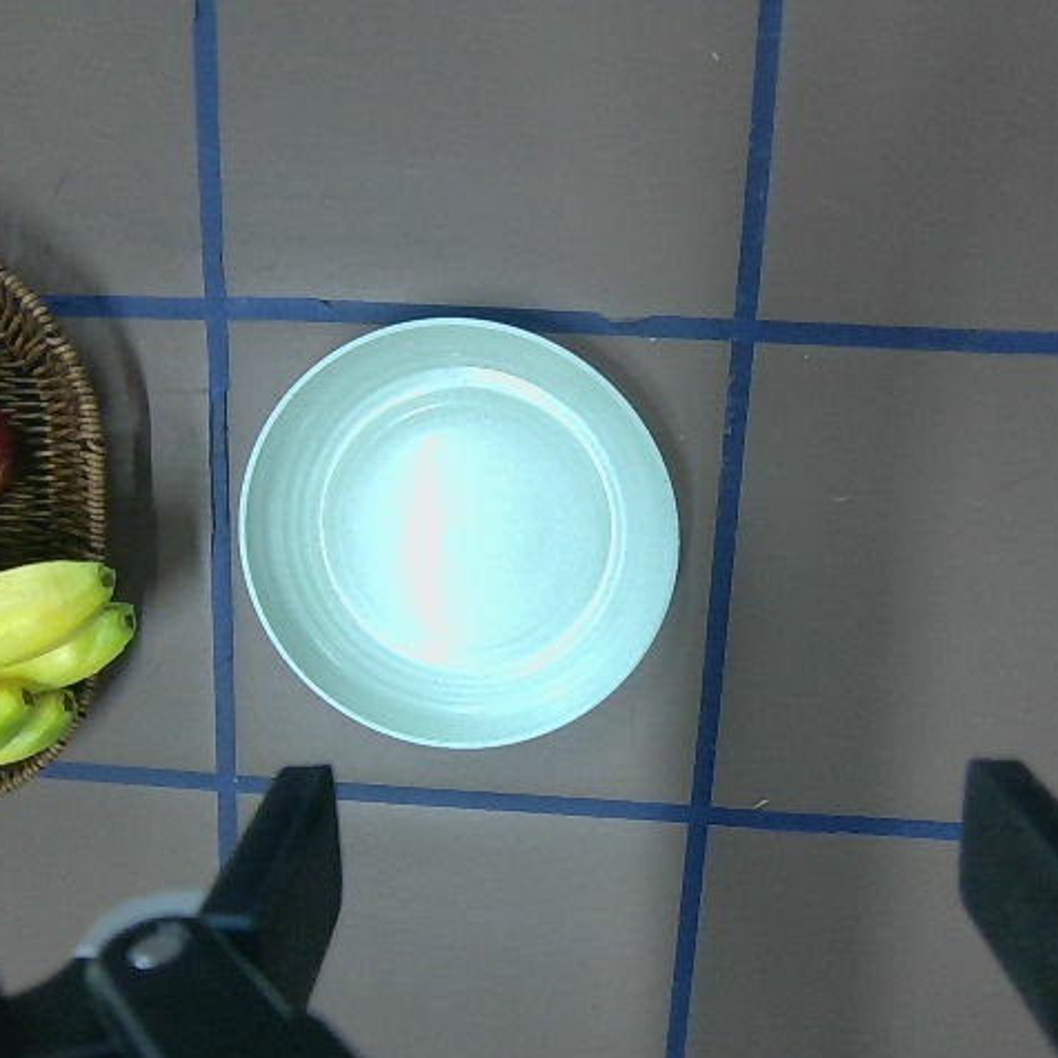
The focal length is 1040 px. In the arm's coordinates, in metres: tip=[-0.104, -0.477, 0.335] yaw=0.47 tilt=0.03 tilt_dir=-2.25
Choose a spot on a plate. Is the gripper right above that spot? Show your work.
Plate: pixel (461, 527)
Going straight down, the gripper lands at: (634, 464)
Offset right in the image ≈ -0.081 m
Offset up in the image ≈ -0.031 m
Image right, in the arm's axes = (cos(yaw), sin(yaw)) = (cos(0.47), sin(0.47)) = (0.892, 0.453)
Image up, in the arm's axes = (-sin(yaw), cos(yaw)) = (-0.453, 0.892)
Move = offset right × image right + offset up × image up = -0.081 × (0.892, 0.453) + (-0.031) × (-0.453, 0.892) = (-0.058, -0.064) m
New position = tip + move = (-0.104, -0.477) + (-0.058, -0.064) = (-0.162, -0.541) m
Distance to move = √((-0.058)² + (-0.064)²) = 0.086 m
Lined up (within 0.02 m)? 0.086 ≥ 0.02, so no
